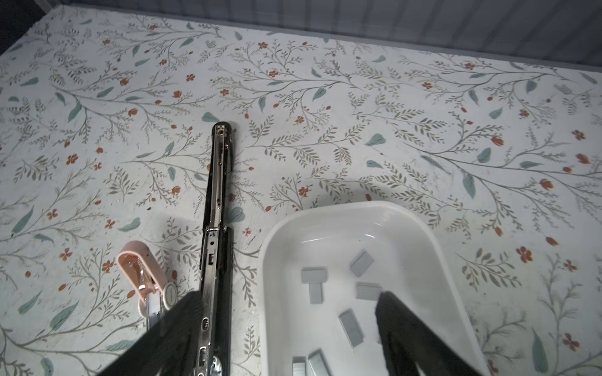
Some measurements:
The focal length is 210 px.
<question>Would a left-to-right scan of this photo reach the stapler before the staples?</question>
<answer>Yes</answer>
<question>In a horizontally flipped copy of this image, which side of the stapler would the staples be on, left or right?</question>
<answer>Left</answer>
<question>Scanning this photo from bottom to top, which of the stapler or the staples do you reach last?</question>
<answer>The stapler</answer>
